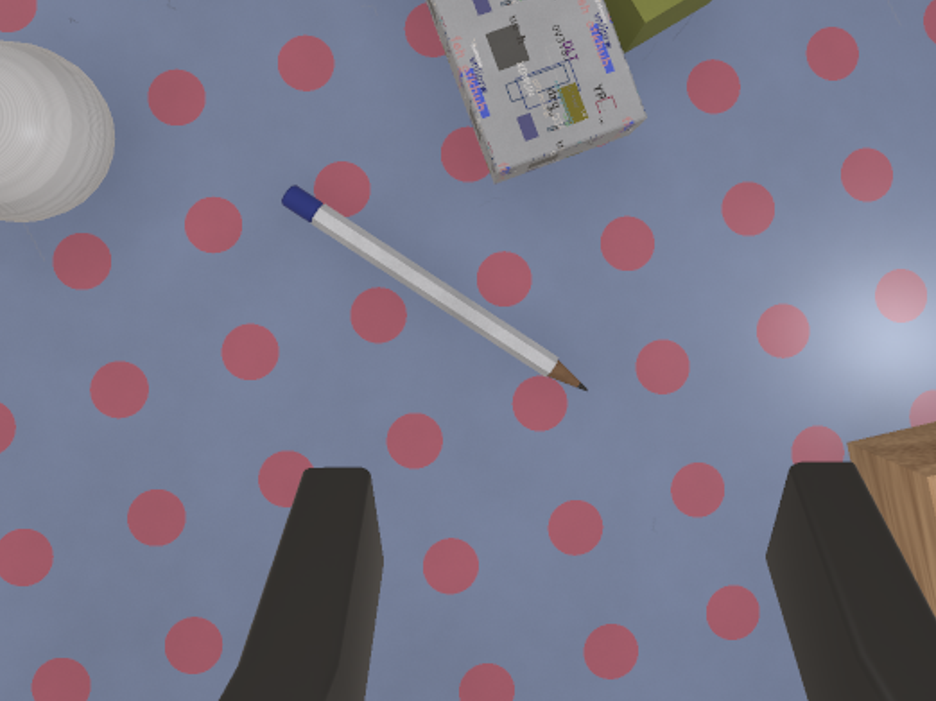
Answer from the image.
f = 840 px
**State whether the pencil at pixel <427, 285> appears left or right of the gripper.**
left

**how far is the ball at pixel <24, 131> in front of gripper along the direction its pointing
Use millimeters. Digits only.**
182

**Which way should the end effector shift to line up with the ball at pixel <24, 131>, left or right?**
left

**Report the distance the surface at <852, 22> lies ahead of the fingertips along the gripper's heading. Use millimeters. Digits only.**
279

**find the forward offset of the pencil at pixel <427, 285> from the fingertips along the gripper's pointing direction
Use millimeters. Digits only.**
197

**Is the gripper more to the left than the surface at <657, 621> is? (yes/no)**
Yes

